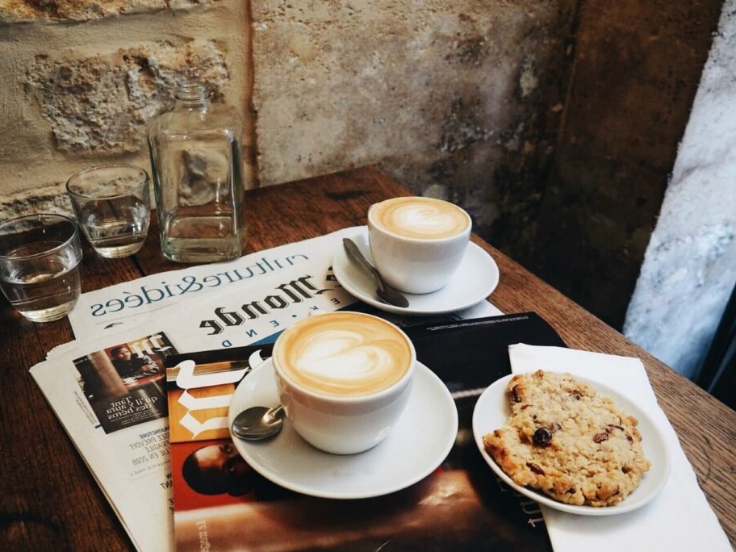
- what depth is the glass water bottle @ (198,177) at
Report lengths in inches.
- Approx. 32.4 inches.
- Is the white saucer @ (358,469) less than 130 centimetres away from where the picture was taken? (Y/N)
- Y.
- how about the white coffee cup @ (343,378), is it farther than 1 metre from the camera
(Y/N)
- N.
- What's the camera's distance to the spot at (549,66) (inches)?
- Approx. 45.0 inches.
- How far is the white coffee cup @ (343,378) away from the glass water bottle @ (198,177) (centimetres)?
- Approx. 34.8 centimetres.
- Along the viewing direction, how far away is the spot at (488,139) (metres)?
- Approx. 1.181 metres.
